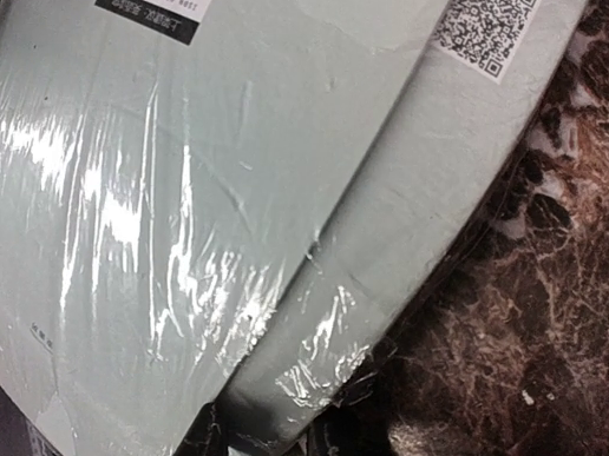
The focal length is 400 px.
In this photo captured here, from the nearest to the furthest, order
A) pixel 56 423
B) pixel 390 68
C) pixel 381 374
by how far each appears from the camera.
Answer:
1. pixel 390 68
2. pixel 381 374
3. pixel 56 423

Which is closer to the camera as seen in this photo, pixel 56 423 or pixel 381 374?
pixel 381 374

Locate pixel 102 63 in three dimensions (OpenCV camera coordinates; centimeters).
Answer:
(-4.9, -4.1, 8.4)

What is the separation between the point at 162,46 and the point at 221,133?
2.5cm

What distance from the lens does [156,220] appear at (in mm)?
87

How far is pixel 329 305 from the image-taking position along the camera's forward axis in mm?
80

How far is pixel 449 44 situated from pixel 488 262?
4.4 cm

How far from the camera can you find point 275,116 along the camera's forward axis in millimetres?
75

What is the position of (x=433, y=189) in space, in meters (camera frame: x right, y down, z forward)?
(0.023, -0.007, 0.070)

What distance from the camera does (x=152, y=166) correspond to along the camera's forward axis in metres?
0.085

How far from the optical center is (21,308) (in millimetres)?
113

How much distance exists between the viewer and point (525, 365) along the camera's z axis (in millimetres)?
71

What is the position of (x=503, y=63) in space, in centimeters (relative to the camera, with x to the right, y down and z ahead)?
(3.6, -2.9, 6.2)

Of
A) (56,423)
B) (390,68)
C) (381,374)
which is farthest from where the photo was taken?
(56,423)

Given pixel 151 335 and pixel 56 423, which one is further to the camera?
pixel 56 423

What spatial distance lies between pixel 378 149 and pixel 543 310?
1.81 inches

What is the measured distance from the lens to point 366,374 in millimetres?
92

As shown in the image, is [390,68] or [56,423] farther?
[56,423]

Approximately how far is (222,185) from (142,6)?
0.046m

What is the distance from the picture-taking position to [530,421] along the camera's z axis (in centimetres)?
6.8

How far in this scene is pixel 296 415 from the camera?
0.087 m
